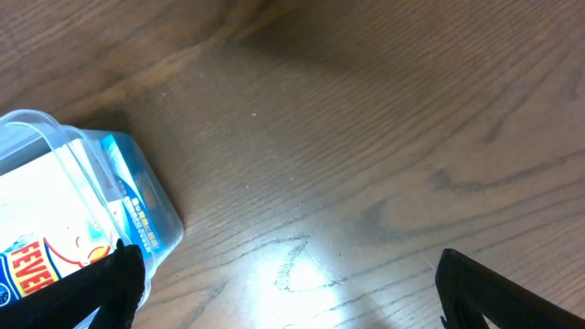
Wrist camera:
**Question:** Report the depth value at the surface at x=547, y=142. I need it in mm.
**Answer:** 250 mm

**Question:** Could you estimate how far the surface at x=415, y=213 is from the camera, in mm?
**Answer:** 260 mm

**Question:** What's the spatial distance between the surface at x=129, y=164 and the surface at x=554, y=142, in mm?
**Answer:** 352 mm

